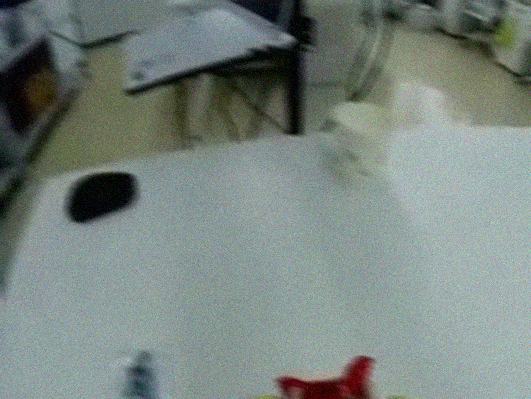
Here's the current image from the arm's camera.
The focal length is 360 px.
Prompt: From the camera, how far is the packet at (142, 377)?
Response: 25.6 cm.

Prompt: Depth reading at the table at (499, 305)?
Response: 28.5 cm.

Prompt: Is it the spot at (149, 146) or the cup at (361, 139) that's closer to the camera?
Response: The cup at (361, 139).

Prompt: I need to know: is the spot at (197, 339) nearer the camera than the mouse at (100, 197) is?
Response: Yes.

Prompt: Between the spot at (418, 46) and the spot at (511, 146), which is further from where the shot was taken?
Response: The spot at (418, 46).

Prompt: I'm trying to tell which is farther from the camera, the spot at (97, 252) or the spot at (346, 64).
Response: The spot at (346, 64).

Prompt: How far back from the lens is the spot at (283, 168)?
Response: 46.4 cm.

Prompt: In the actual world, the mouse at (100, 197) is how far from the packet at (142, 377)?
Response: 24.4 cm.

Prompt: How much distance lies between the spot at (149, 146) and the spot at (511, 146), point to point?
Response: 184.1 cm.

